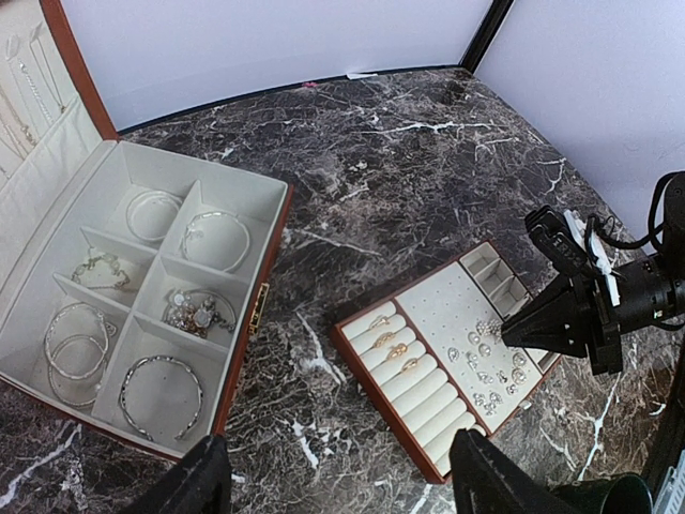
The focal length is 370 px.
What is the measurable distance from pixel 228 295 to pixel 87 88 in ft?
0.713

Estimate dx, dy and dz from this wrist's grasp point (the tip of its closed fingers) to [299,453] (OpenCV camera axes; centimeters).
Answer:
(-2.8, 9.2, 15.6)

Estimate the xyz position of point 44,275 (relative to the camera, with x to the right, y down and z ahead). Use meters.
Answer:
(-0.223, 0.013, 0.222)

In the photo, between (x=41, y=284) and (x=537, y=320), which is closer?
(x=41, y=284)

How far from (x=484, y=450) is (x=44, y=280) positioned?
0.985 feet

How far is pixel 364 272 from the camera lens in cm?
35.0

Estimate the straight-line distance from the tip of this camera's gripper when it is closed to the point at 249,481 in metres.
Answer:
0.185

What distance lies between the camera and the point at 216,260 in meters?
0.311

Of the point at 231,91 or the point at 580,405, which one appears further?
the point at 231,91

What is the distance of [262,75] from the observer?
1.558ft

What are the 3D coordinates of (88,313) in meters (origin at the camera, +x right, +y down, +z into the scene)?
(-0.200, 0.045, 0.252)

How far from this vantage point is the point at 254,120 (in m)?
0.429

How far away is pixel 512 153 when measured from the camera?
545 mm

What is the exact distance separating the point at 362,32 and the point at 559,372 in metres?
0.557

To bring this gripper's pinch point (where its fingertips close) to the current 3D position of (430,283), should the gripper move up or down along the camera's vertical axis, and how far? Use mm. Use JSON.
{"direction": "up", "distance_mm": 31}

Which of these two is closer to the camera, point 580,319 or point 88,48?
point 580,319

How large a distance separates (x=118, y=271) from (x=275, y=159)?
0.692 ft

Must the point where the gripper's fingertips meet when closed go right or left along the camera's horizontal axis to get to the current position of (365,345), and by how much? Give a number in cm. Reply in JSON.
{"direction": "right", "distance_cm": 2.3}

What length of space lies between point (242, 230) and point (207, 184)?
54 mm

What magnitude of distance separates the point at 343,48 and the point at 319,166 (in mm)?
257

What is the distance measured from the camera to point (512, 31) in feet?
2.093

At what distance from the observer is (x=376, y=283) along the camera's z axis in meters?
0.346

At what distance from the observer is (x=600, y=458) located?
29.2cm

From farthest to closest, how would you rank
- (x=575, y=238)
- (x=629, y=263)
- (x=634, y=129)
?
(x=634, y=129), (x=629, y=263), (x=575, y=238)

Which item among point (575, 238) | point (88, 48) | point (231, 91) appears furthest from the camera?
point (231, 91)

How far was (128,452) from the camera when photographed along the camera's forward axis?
215 millimetres

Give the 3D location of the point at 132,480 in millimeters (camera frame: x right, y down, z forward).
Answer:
(-146, 160, 205)
